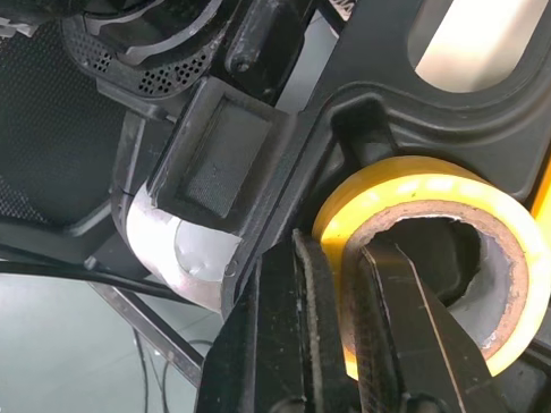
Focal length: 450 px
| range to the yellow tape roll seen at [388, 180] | 8 centimetres |
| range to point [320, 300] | 7 centimetres |
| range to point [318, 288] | 7 centimetres |
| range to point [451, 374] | 6 centimetres |
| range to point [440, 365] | 6 centimetres |
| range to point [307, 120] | 11 centimetres |
